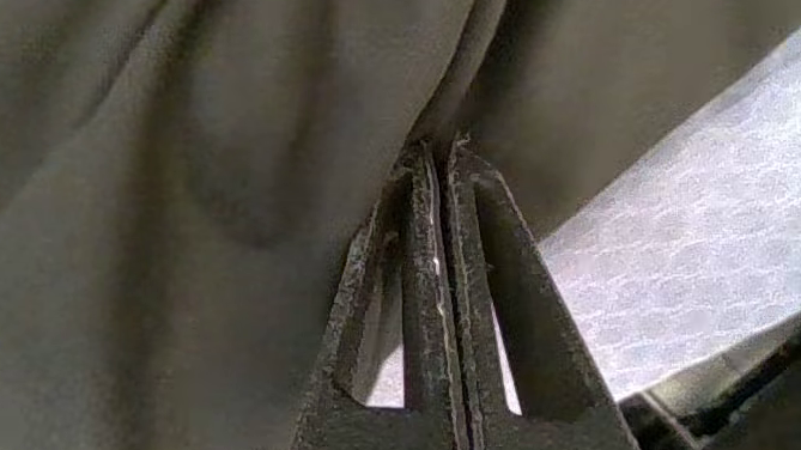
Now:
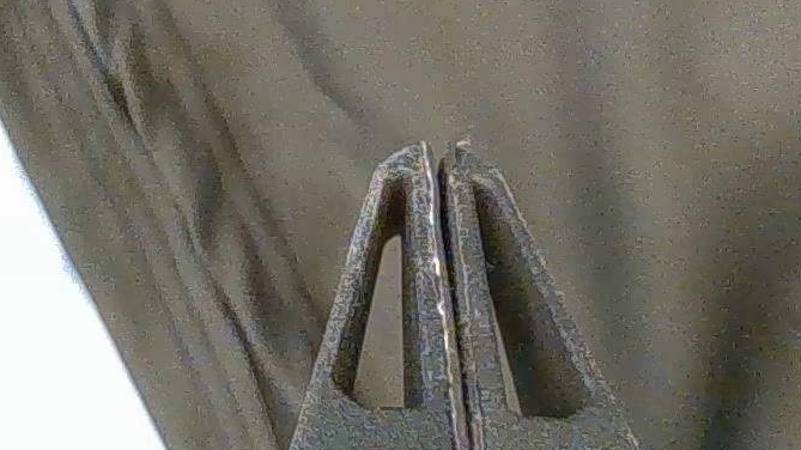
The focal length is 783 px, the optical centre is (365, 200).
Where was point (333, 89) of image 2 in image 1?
out of view
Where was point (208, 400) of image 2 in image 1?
out of view
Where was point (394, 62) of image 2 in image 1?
out of view
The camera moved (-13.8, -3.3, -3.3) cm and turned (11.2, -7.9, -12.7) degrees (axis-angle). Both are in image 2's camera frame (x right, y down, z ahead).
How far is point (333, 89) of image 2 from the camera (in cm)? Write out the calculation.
Same point in image 1: out of view, so can't triangulate
Estimated depth ≈ 16.4 cm
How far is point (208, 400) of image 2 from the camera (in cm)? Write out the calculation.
Same point in image 1: out of view, so can't triangulate
Estimated depth ≈ 15.7 cm
